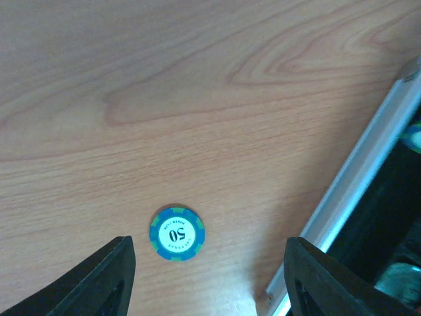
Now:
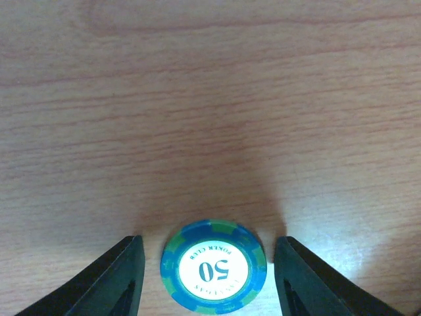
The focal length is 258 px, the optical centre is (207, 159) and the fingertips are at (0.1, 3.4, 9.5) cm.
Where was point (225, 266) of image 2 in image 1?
[182, 231]
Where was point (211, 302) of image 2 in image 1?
[178, 253]
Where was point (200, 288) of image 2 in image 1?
[171, 245]
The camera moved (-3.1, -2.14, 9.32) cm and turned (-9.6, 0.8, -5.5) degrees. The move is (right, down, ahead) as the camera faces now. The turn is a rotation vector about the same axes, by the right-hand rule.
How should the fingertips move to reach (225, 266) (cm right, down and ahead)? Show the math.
In image 1: (182, 231)
Lens distortion: small
Without the rotation = (182, 231) rotated by (9.6, -0.8, 5.5) degrees = (175, 183)
Shift in y = 183 - 266 = -83 px
Pixels from centre = 183 - 159 = 24 px
Depth = (focal length * move down - pixels from centre * move ahead) / shift = (258 * (-2.14) - 24 * 9.32) / (-83) = (-552.12 - 223.68) / (-83) = -775.8 / (-83) = 9.3 cm
Right of the camera = (x - centre x) * depth / focal length = (225 - 207) * 9.3 / 258 = 0.6 cm
Down from the camera = (y - centre y) * depth / focal length = (266 - 159) * 9.3 / 258 = 3.9 cm
Offset = (right, down, depth) - fingertips = (0.6, 3.9, 9.3) - (0.1, 3.4, 9.5) = (0.5, 0.5, -0.2) cm
Would the fingertips close on that exact spot? yes
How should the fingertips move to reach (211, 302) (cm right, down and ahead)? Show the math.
In image 1: (178, 253)
Lens distortion: small
Without the rotation = (178, 253) rotated by (9.6, -0.8, 5.5) degrees = (169, 203)
Shift in y = 203 - 302 = -99 px
Pixels from centre = 203 - 159 = 44 px
Depth = (focal length * move down - pixels from centre * move ahead) / shift = (258 * (-2.14) - 44 * 9.32) / (-99) = (-552.12 - 410.08) / (-99) = -962.2 / (-99) = 9.7 cm
Right of the camera = (x - centre x) * depth / focal length = (211 - 207) * 9.7 / 258 = 0.2 cm
Down from the camera = (y - centre y) * depth / focal length = (302 - 159) * 9.7 / 258 = 5.4 cm
Offset = (right, down, depth) - fingertips = (0.2, 5.4, 9.7) - (0.1, 3.4, 9.5) = (0.1, 2.0, 0.2) cm
Would the fingertips close on that exact spot? no
